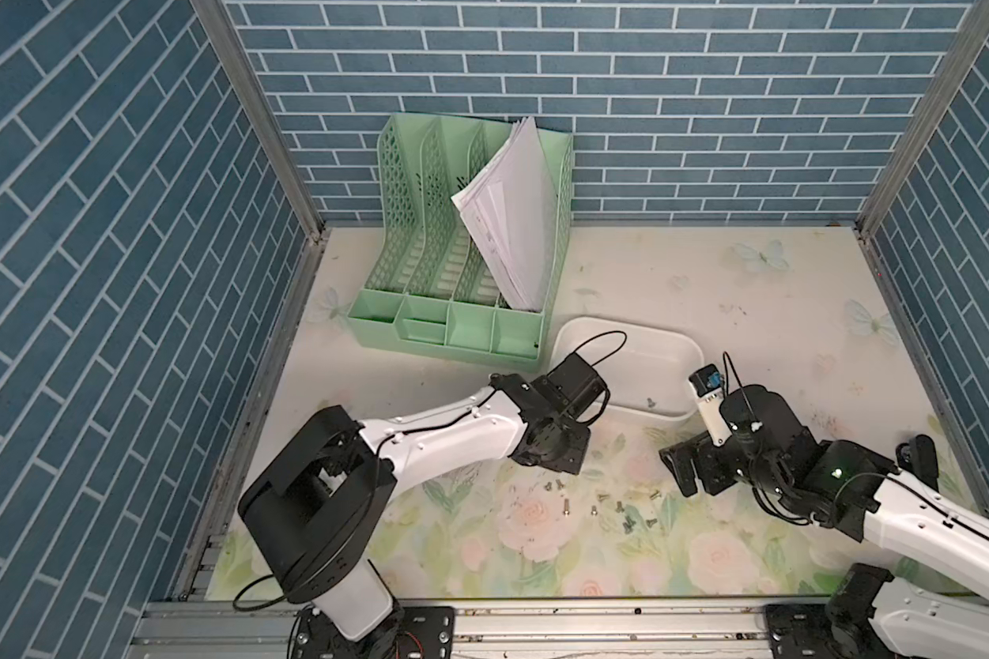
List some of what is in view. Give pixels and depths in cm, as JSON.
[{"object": "white paper stack", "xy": [507, 208], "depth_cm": 92.3}]
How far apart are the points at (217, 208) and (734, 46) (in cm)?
87.8
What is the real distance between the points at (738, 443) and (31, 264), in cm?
76.8
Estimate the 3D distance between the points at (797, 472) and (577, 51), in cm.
71.8
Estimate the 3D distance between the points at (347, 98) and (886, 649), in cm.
111.4
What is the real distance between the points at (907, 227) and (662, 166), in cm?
49.9
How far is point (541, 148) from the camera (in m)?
1.030
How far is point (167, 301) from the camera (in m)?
0.809
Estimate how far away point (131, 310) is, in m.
0.740
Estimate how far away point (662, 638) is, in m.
0.766
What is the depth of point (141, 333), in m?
0.761
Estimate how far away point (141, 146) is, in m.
0.763
